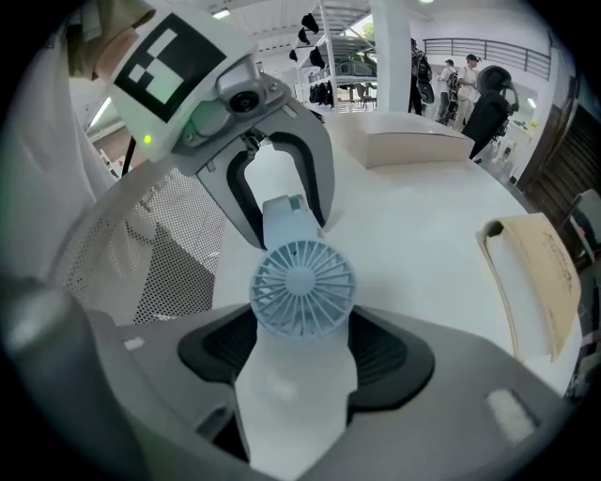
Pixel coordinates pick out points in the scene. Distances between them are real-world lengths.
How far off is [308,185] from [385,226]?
98 millimetres

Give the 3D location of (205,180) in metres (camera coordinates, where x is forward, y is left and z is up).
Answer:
(0.099, 0.083, 0.046)

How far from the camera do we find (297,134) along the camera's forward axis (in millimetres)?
97

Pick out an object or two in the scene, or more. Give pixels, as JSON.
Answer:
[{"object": "fan", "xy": [302, 287]}]

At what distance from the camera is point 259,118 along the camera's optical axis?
0.084 meters

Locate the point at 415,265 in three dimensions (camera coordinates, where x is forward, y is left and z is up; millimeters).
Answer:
(116, -107, -29)

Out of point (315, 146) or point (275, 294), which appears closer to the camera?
point (275, 294)

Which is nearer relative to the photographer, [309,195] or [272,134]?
[272,134]

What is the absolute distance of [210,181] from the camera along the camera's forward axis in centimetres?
10.1

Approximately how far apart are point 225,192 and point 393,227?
174mm

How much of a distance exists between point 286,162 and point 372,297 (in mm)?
292

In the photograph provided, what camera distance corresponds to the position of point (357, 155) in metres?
0.233

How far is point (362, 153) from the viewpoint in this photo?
0.214 m

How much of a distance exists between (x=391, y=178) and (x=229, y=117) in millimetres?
226

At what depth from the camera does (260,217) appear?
0.461 ft

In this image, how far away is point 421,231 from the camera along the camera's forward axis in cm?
13.5

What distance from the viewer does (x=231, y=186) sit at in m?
0.110
